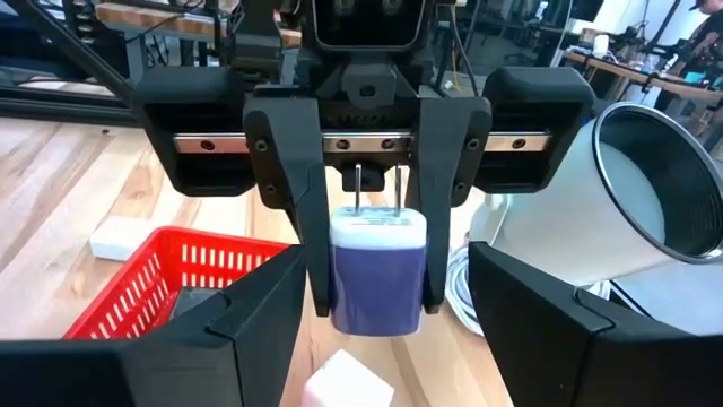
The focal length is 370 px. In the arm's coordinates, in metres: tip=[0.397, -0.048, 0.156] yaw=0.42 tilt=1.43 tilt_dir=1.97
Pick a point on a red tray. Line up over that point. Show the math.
Red tray: pixel (137, 293)
Spot straight below the gripper: (395, 262)
Gap right in the image ≈ -0.144 m
Gap up in the image ≈ 0.097 m (measured parallel to the ground, though from here the point appears below the landing spot)
Image right, in the arm's axes = (cos(yaw), sin(yaw)) = (cos(0.42), sin(0.42)) = (0.913, 0.408)
Image up, in the arm's axes = (-sin(yaw), cos(yaw)) = (-0.408, 0.913)
Move = gap right * image right + gap up * image up = -0.144 * (0.913, 0.408) + 0.097 * (-0.408, 0.913) = (-0.171, 0.030) m
Target = tip + move = (0.397, -0.048) + (-0.171, 0.030) = (0.226, -0.018) m
Distance to move = sqrt((-0.171)^2 + 0.030^2) = 0.174 m
Lined up before the move (within 0.02 m)? 0.174 >= 0.02, so no
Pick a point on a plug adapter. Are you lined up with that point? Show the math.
Plug adapter: pixel (379, 271)
Spot straight below the gripper: (395, 262)
Gap right in the image ≈ -0.005 m
Gap up in the image ≈ -0.006 m
Image right, in the arm's axes = (cos(yaw), sin(yaw)) = (cos(0.42), sin(0.42)) = (0.913, 0.408)
Image up, in the arm's axes = (-sin(yaw), cos(yaw)) = (-0.408, 0.913)
Move = gap right * image right + gap up * image up = -0.005 * (0.913, 0.408) + (-0.006) * (-0.408, 0.913) = (-0.002, -0.008) m
Target = tip + move = (0.397, -0.048) + (-0.002, -0.008) = (0.395, -0.056) m
Distance to move = sqrt((-0.002)^2 + (-0.008)^2) = 0.008 m
Lined up (within 0.02 m)? 0.008 < 0.02, so yes
